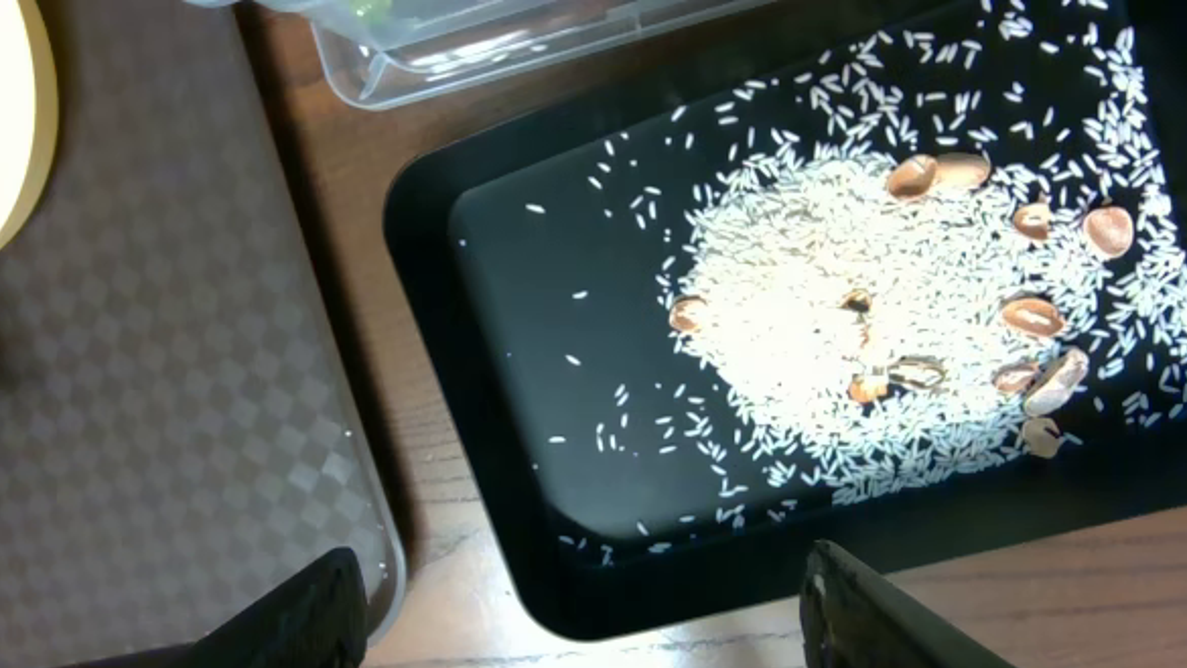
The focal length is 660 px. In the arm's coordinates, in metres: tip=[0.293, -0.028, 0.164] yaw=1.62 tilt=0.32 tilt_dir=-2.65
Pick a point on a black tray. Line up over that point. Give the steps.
Black tray: pixel (483, 283)
Going straight down, the gripper lands at: (633, 391)
Offset right in the picture ≈ -0.061 m
Offset up in the picture ≈ 0.042 m
Picture right, in the arm's axes = (cos(yaw), sin(yaw)) = (cos(1.62), sin(1.62)) = (-0.049, 0.999)
Picture up, in the arm's axes = (-sin(yaw), cos(yaw)) = (-0.999, -0.049)
Move = offset right × picture right + offset up × picture up = -0.061 × (-0.049, 0.999) + 0.042 × (-0.999, -0.049) = (-0.039, -0.063) m
Target = tip + move = (0.293, -0.028) + (-0.039, -0.063) = (0.254, -0.091) m
Distance to move = √((-0.039)² + (-0.063)²) = 0.074 m
Lined up before the move (within 0.02 m)? 0.074 ≥ 0.02, so no
